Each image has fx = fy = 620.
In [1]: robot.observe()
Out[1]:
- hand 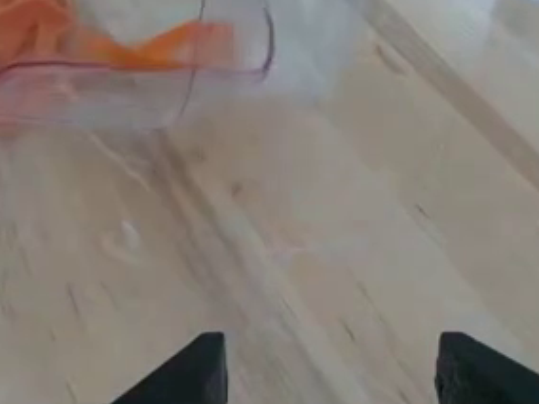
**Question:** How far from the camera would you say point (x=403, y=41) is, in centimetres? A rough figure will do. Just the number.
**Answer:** 24

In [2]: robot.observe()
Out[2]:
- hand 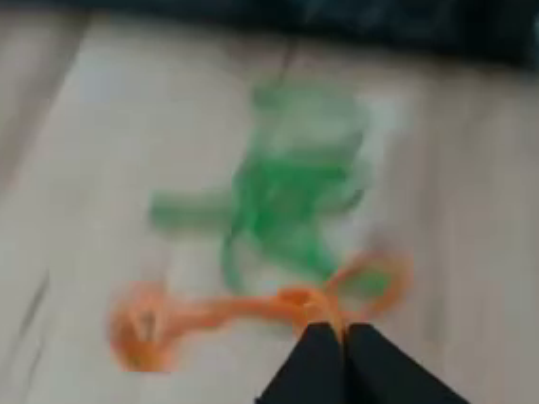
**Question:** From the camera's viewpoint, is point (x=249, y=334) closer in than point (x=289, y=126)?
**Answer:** Yes

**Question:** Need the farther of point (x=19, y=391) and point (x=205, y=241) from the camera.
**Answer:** point (x=205, y=241)

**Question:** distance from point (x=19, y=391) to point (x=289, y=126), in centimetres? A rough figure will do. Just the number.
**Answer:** 19

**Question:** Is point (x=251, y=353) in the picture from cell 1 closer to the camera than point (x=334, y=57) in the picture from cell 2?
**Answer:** Yes

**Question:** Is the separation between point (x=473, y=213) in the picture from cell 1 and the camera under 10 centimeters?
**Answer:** No

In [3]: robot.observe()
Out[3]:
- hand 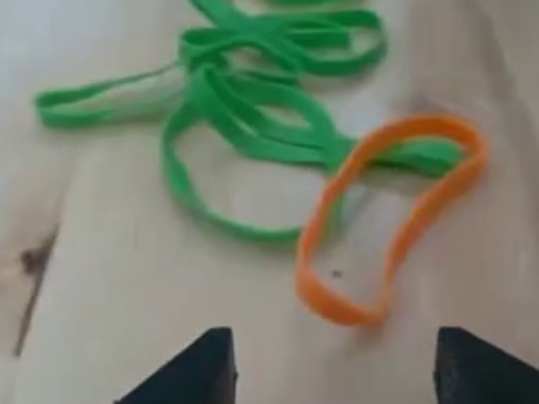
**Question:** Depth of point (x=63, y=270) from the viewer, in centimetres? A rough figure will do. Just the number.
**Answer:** 15

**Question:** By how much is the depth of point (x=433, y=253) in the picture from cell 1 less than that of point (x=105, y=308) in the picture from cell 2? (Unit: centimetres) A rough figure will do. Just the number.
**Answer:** 9

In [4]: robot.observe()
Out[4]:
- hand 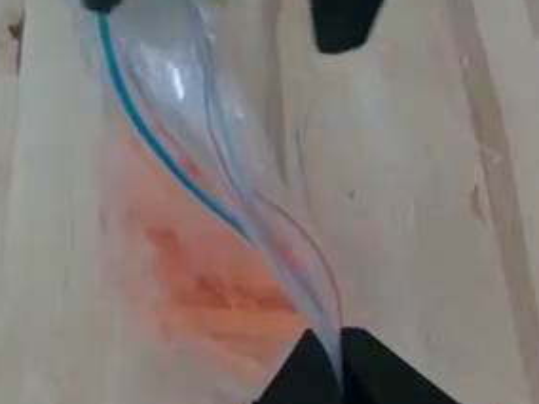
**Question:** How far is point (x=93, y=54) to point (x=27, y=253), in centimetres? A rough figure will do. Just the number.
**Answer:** 11

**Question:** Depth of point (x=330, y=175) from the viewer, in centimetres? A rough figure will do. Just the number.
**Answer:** 29

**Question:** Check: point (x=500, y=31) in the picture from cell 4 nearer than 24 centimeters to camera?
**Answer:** No

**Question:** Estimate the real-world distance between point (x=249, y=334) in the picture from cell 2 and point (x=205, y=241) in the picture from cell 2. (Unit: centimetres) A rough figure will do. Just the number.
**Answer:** 5

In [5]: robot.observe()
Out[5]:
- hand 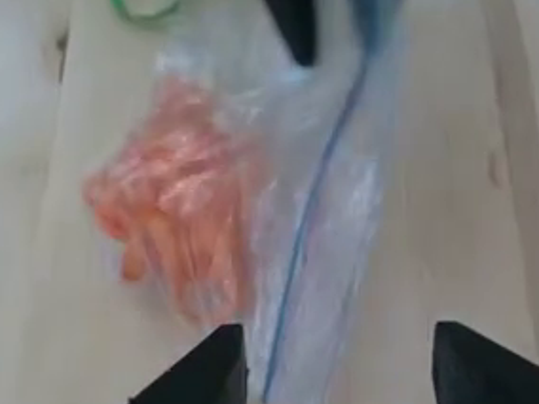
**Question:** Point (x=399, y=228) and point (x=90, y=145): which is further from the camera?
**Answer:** point (x=90, y=145)

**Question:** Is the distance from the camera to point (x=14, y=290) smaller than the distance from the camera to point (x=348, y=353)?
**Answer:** No

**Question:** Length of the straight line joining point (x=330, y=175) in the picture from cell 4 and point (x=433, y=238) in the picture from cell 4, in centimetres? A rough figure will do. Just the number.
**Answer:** 6

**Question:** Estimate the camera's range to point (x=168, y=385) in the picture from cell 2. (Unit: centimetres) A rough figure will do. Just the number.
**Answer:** 25

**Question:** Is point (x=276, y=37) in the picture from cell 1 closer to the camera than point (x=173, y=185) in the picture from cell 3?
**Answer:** No

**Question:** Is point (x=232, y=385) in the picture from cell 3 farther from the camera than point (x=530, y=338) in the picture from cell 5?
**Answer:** No

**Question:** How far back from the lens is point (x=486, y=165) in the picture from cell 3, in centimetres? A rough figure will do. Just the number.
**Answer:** 17

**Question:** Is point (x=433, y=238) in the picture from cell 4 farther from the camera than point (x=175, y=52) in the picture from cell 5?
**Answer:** No

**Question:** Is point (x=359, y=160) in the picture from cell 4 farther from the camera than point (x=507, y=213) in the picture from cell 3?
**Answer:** Yes

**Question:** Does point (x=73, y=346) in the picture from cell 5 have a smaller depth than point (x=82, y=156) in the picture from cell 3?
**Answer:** No

